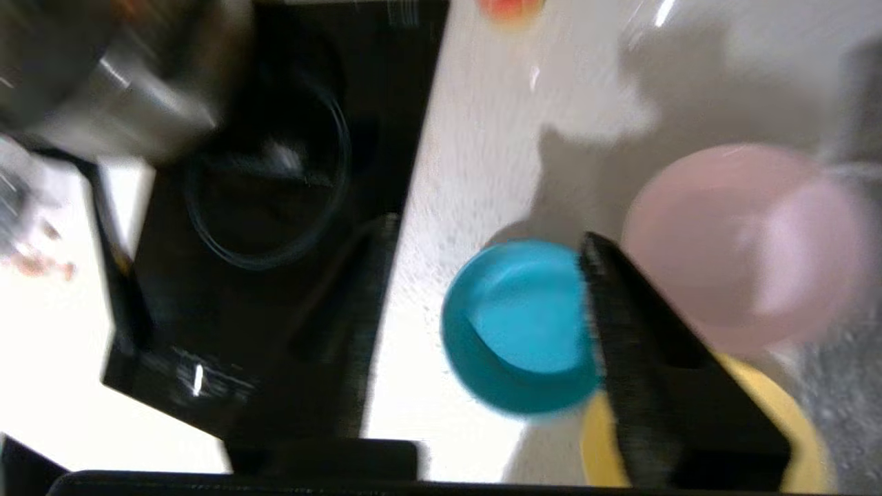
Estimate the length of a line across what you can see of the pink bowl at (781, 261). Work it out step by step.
True span ≈ 13.2 cm
Endpoints: (687, 156), (835, 321)
Apparent span = √((835 - 687)² + (321 - 156)²) = 222 px
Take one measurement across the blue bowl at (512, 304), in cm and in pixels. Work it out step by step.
True span ≈ 12.3 cm
Endpoints: (503, 243), (530, 416)
Apparent span = √((530 - 503)² + (416 - 243)²) = 175 px
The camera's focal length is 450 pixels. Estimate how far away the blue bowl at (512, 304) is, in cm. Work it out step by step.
Distance from the camera = focal length × true span / apparent span = 450 × 12.3 / 175 = 31.6 cm
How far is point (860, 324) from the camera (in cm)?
27.4
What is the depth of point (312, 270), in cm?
40.8
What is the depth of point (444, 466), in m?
0.346
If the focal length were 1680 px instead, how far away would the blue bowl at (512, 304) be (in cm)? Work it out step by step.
Distance from the camera = focal length × true span / apparent span = 1680 × 12.3 / 175 = 118.1 cm
